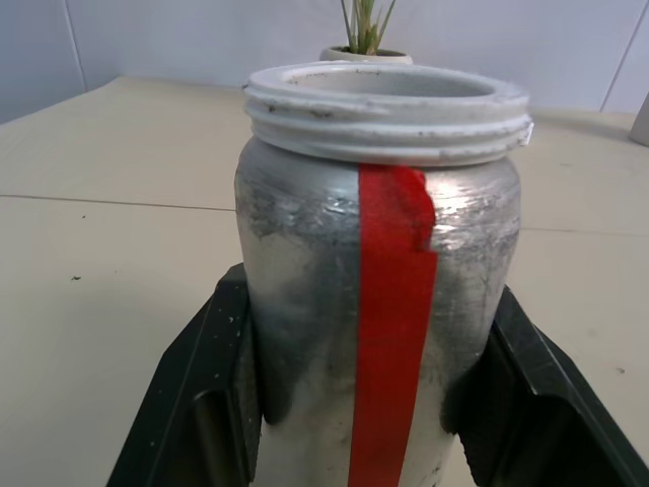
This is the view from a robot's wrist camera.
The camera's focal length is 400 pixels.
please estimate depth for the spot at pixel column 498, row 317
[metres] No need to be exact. I'd say 0.07 m.
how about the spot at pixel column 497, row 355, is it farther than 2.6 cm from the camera yes
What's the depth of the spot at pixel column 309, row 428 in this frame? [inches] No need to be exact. I'd estimate 3 in.
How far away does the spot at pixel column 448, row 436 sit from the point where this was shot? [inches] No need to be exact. 3 in or so.
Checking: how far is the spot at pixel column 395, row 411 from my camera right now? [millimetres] Looks like 63 mm.
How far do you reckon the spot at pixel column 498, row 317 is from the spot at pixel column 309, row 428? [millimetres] About 37 mm.
